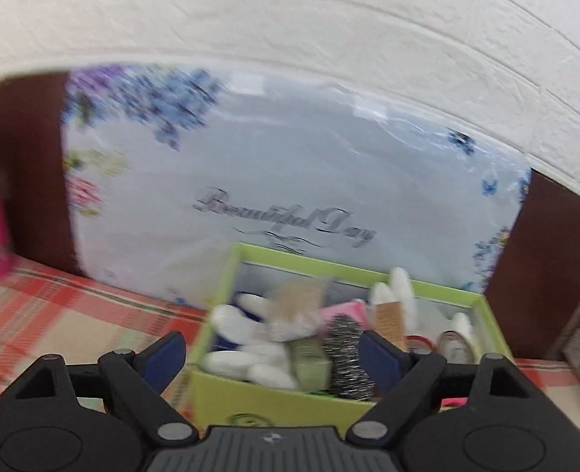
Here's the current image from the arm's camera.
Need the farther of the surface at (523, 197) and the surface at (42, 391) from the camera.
The surface at (523, 197)
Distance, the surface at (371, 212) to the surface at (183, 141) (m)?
0.185 metres
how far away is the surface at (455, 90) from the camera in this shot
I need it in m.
0.266 metres
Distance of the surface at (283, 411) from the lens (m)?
0.200 metres
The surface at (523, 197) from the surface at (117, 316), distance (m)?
0.454 metres
